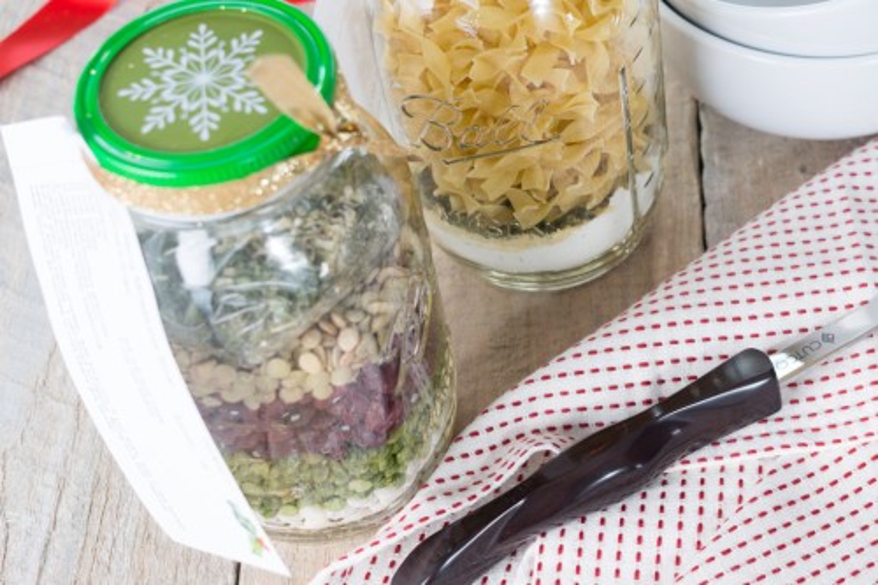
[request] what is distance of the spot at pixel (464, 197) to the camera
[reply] around 0.746 meters
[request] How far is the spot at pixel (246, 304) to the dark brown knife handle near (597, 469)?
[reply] around 0.122 meters
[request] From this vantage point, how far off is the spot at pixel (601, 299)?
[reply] around 0.780 meters
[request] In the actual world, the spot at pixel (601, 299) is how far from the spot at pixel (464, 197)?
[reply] around 0.068 meters
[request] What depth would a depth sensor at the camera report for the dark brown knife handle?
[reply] around 0.680 meters
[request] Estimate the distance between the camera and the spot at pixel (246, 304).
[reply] around 0.641 meters
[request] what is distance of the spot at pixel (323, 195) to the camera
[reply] around 0.642 meters
